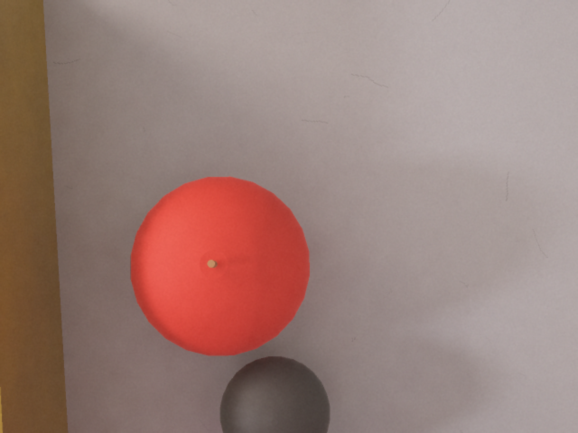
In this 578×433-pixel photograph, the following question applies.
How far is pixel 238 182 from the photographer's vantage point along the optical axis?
0.29 meters

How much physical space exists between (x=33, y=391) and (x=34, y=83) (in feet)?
0.40

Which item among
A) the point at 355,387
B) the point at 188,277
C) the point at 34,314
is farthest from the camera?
the point at 355,387

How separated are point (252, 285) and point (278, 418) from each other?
5.2cm

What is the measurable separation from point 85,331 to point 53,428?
4.2 cm

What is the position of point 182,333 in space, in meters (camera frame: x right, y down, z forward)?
(-0.038, 0.041, 0.283)

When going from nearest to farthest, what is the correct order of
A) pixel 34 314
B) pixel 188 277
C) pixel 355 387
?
pixel 188 277, pixel 34 314, pixel 355 387

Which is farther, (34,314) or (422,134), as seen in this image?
(422,134)

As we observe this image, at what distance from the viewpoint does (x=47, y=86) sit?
0.34m

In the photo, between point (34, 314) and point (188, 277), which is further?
point (34, 314)

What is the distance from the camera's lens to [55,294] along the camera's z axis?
0.33m

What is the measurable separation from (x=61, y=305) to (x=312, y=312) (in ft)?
0.34

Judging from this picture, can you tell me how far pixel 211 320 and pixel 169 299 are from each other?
0.02 meters

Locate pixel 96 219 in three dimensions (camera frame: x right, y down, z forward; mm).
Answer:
(-81, 1, 337)

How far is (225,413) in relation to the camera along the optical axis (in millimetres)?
300

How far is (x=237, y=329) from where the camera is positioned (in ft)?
0.92

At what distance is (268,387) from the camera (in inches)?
11.56

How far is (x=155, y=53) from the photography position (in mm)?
343

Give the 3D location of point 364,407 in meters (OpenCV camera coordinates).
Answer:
(0.031, 0.079, 0.332)

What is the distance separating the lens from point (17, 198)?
0.950 feet

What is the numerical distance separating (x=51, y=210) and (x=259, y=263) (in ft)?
0.35

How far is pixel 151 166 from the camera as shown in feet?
1.11

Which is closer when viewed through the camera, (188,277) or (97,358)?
(188,277)
